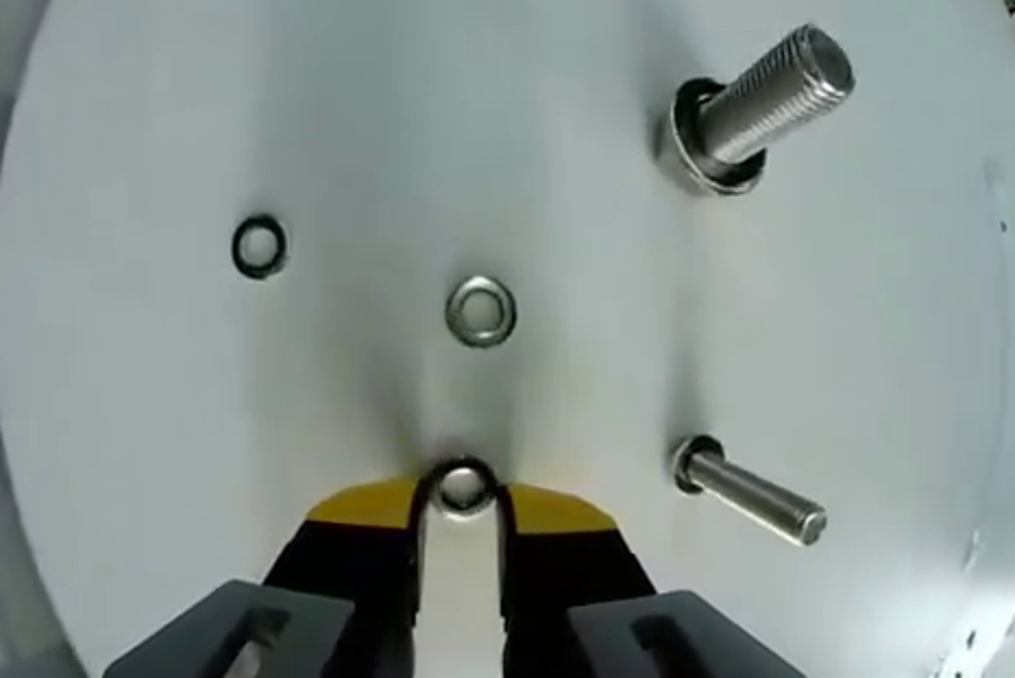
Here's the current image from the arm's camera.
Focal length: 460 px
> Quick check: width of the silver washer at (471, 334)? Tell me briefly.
The breadth of the silver washer at (471, 334) is about 19 millimetres.
